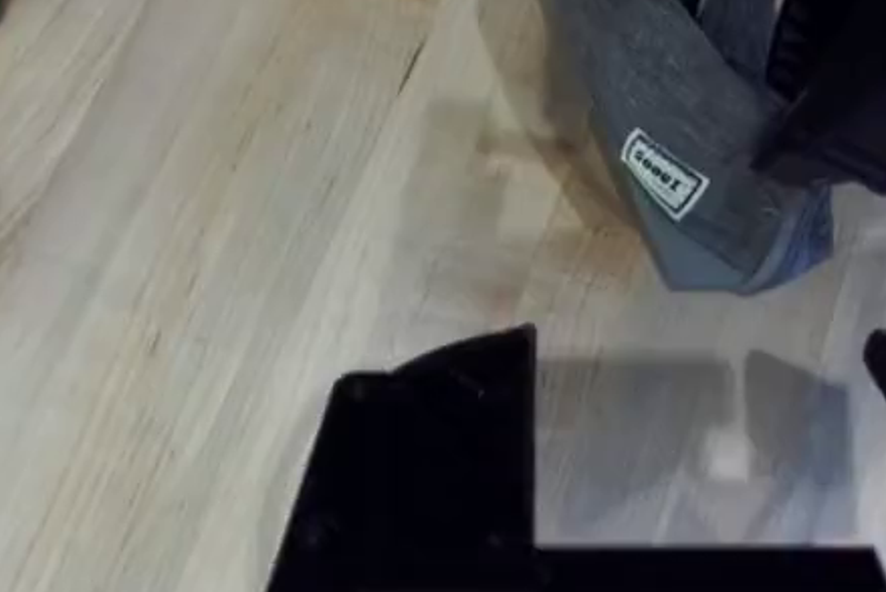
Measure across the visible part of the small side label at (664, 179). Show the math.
True size ≈ 3.7 cm
Edges: (622, 148), (695, 202)
Apparent size = √((695 - 622)² + (202 - 148)²) = 91 px
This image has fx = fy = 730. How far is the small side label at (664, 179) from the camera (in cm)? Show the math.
Depth = focal length × true size / apparent size = 730 × 3.7 / 91 = 29.7 cm
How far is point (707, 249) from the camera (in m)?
0.294
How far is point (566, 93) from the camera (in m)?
0.358
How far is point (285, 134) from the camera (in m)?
0.353
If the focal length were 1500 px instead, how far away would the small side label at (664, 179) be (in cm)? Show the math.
Depth = focal length × true size / apparent size = 1500 × 3.7 / 91 = 61.0 cm
